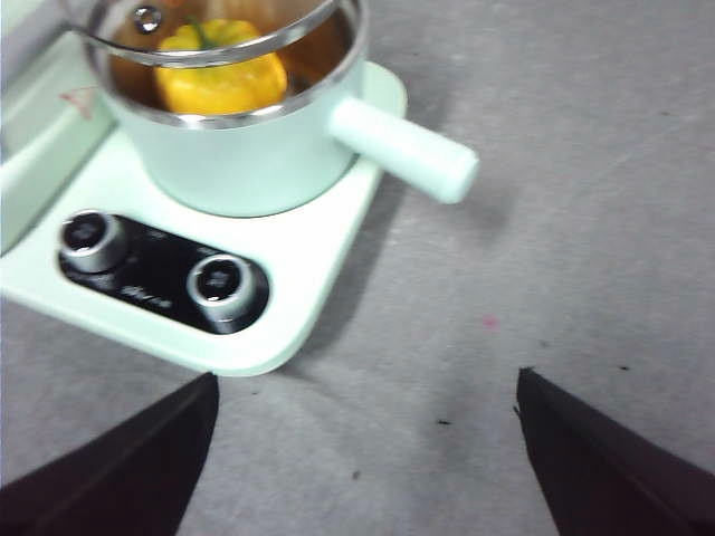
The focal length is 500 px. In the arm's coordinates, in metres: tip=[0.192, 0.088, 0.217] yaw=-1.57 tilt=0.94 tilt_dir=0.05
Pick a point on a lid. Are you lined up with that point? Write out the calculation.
Lid: at (130, 28)
Spot straight below the gripper: (385, 504)
Error right in the picture: about -0.150 m
Error up in the picture: about 0.244 m
Picture right, in the arm's axes = (cos(yaw), sin(yaw)) = (cos(-1.57), sin(-1.57)) = (0.001, -1.000)
Picture up, in the arm's axes = (-sin(yaw), cos(yaw)) = (1.000, 0.001)
Move = error right * picture right + error up * picture up = -0.150 * (0.001, -1.000) + 0.244 * (1.000, 0.001) = (0.244, 0.150) m
Target = tip + move = (0.192, 0.088) + (0.244, 0.150) = (0.436, 0.238) m
Length of the move = sqrt(0.244^2 + 0.150^2) = 0.286 m
Lined up (within 0.02 m)? 0.286 >= 0.02, so no
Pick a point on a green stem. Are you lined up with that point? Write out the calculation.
Green stem: at (190, 17)
Spot straight below the gripper: (385, 504)
Error right in the picture: about -0.123 m
Error up in the picture: about 0.273 m
Picture right, in the arm's axes = (cos(yaw), sin(yaw)) = (cos(-1.57), sin(-1.57)) = (0.001, -1.000)
Picture up, in the arm's axes = (-sin(yaw), cos(yaw)) = (1.000, 0.001)
Move = error right * picture right + error up * picture up = -0.123 * (0.001, -1.000) + 0.273 * (1.000, 0.001) = (0.273, 0.123) m
Target = tip + move = (0.192, 0.088) + (0.273, 0.123) = (0.465, 0.211) m
Length of the move = sqrt(0.273^2 + 0.123^2) = 0.299 m
Lined up (within 0.02 m)? 0.299 >= 0.02, so no
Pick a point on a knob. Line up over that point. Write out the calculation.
Knob: at (93, 237)
Spot straight below the gripper: (385, 504)
Error right in the picture: about -0.163 m
Error up in the picture: about 0.125 m
Picture right, in the arm's axes = (cos(yaw), sin(yaw)) = (cos(-1.57), sin(-1.57)) = (0.001, -1.000)
Picture up, in the arm's axes = (-sin(yaw), cos(yaw)) = (1.000, 0.001)
Move = error right * picture right + error up * picture up = -0.163 * (0.001, -1.000) + 0.125 * (1.000, 0.001) = (0.125, 0.163) m
Target = tip + move = (0.192, 0.088) + (0.125, 0.163) = (0.317, 0.251) m
Length of the move = sqrt(0.125^2 + 0.163^2) = 0.205 m
Lined up before the move (within 0.02 m)? 0.205 >= 0.02, so no
